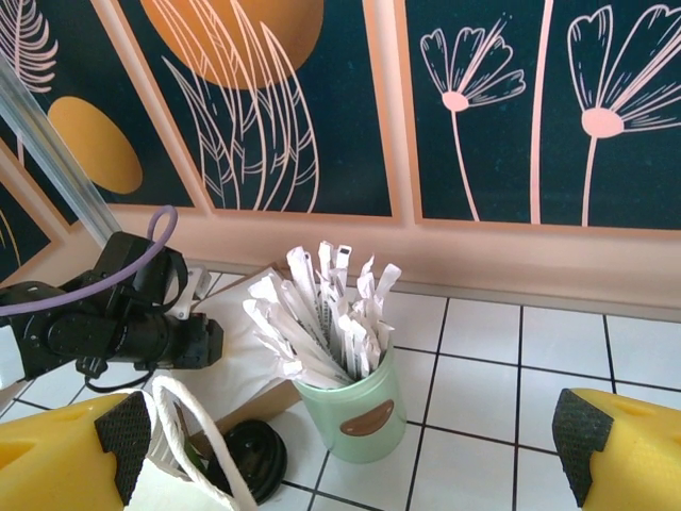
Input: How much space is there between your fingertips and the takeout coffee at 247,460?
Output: 435 mm.
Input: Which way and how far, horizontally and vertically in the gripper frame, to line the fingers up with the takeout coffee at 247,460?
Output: 107 mm left, 339 mm down.
